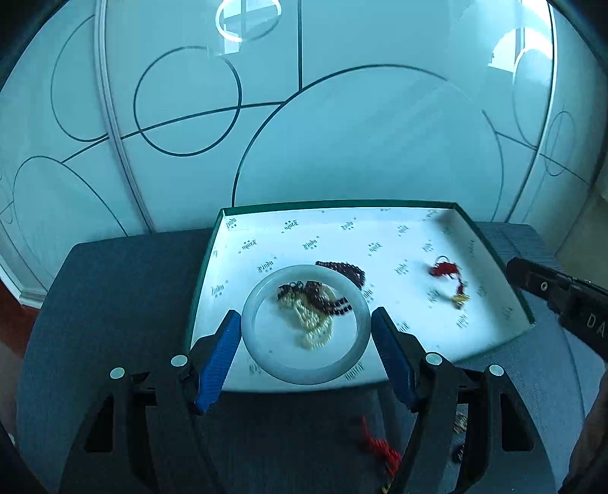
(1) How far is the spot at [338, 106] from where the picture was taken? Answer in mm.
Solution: About 235 mm.
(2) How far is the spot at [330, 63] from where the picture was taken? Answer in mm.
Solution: About 195 mm.
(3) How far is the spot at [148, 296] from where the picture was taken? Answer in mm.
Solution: About 218 mm.
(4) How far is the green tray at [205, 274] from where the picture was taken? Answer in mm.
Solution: About 205 mm.
